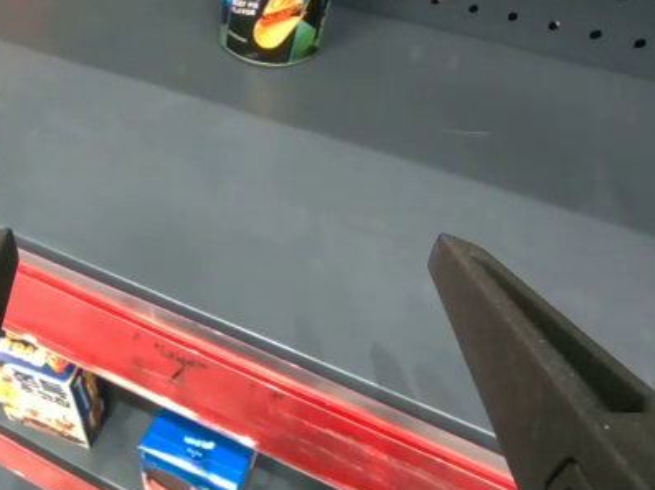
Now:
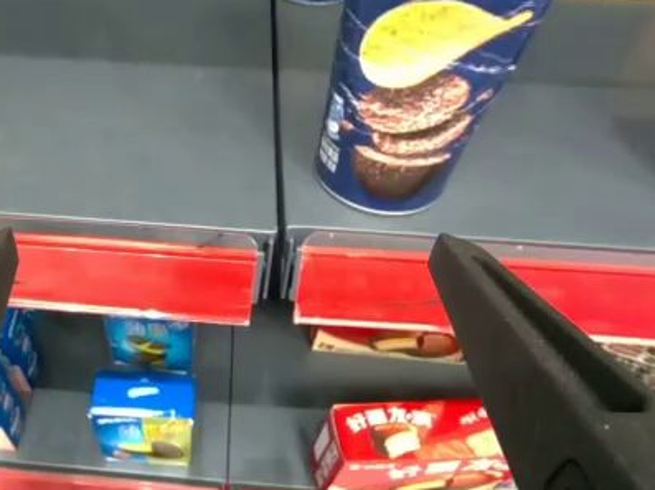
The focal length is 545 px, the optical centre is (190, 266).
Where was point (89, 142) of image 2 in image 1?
hidden
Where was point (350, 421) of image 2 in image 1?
out of view
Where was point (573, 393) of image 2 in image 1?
on the gripper
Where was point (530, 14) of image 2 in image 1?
out of view
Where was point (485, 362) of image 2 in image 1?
on the gripper
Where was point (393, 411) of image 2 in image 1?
out of view
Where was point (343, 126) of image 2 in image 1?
out of view
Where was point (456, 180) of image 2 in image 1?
out of view
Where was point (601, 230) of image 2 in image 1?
out of view
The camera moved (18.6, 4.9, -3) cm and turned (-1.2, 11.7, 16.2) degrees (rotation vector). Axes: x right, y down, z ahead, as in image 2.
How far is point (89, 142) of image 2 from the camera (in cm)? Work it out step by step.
Same point in image 1: hidden, so can't triangulate
Depth by eye ≈ 30.8 cm
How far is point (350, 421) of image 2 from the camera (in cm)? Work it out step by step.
Same point in image 1: out of view, so can't triangulate
Depth by eye ≈ 51.9 cm
